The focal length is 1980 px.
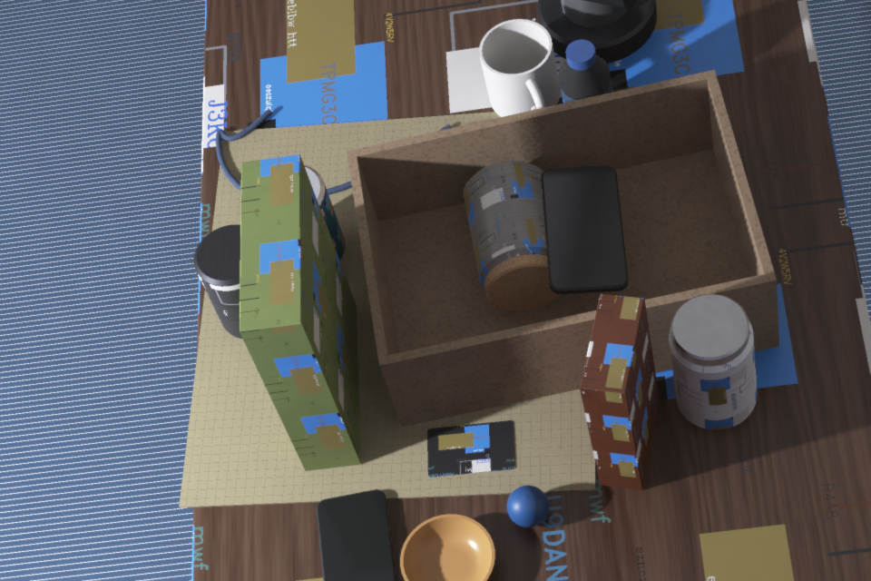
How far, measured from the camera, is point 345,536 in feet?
6.24

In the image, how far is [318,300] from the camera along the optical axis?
6.018 feet

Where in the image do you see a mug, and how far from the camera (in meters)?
(519, 67), 2.185 meters

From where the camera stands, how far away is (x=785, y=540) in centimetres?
183.5

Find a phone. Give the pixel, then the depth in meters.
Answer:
(583, 230), 1.961 meters

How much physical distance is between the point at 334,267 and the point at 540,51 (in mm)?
380

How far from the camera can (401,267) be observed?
2.07 metres

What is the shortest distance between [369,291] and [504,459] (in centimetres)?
20.9

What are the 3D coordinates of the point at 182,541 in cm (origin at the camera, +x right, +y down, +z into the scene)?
(-34.9, 34.7, 273.7)

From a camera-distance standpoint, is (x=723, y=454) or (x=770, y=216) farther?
(x=770, y=216)

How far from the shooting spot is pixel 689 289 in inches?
78.52

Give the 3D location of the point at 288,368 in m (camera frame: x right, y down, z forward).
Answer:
(-0.133, 0.070, 1.794)

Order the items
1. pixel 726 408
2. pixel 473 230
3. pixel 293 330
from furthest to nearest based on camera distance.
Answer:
pixel 473 230 > pixel 726 408 > pixel 293 330

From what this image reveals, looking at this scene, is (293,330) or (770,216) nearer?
(293,330)

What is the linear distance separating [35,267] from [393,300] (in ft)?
3.76

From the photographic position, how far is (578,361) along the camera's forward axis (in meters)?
1.91

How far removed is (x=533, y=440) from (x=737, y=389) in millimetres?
211

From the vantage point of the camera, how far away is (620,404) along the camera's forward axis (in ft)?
5.75

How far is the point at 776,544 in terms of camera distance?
6.020 feet
